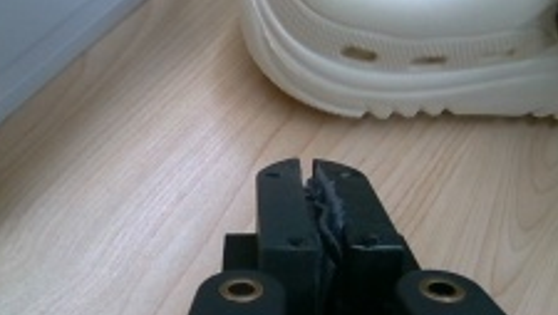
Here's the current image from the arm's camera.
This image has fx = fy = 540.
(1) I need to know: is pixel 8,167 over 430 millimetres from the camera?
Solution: no
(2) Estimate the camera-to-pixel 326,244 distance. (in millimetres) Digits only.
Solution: 89
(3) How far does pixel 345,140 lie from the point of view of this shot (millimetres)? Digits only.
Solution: 274
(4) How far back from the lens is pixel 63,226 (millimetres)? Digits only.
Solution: 205
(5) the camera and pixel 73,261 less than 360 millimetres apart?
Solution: yes
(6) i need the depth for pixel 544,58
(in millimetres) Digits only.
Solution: 275
